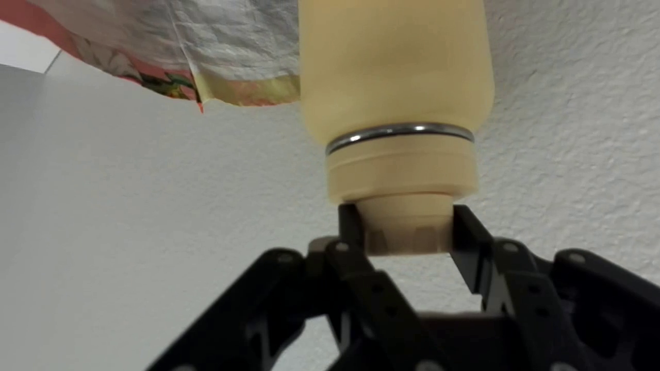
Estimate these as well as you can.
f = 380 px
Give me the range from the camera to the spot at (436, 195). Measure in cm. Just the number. 15.1
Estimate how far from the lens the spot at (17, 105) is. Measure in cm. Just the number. 82.2
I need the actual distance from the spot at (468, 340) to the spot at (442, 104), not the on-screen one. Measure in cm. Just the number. 8.9
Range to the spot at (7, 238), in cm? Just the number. 81.9
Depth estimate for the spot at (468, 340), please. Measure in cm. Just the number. 8.7
